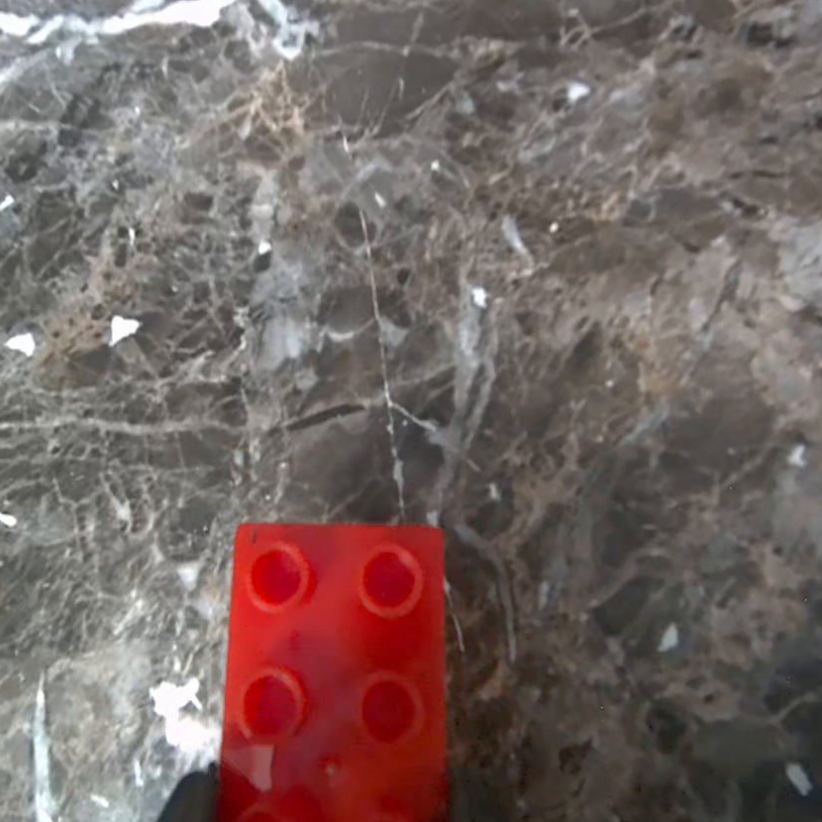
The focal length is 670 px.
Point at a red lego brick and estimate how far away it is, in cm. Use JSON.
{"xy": [331, 805], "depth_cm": 8.8}
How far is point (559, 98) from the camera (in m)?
0.140
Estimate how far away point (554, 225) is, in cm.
13.7
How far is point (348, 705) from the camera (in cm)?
9.2
